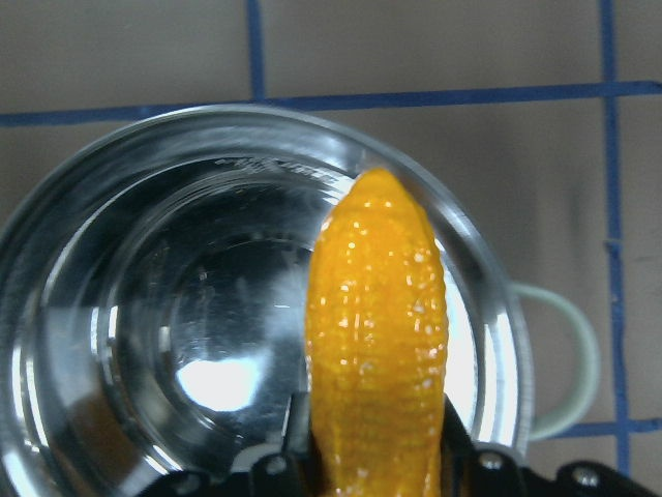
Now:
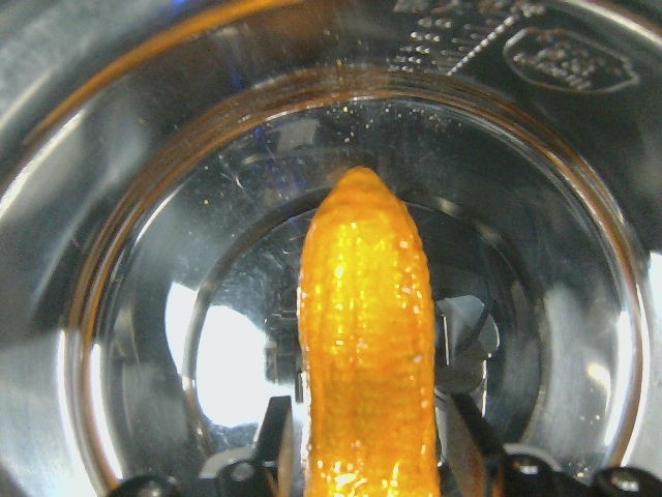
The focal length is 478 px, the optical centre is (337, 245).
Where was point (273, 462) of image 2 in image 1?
on the gripper
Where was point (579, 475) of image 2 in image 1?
on the gripper
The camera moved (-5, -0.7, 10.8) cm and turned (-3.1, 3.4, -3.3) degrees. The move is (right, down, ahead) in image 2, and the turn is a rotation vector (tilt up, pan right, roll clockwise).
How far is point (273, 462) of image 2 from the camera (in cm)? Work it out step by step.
Same point in image 1: it moves with the camera, so can't triangulate
Depth by eye ~ 11.1 cm
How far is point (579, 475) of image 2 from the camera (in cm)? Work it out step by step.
Same point in image 1: it moves with the camera, so can't triangulate
Depth by eye ~ 10.5 cm
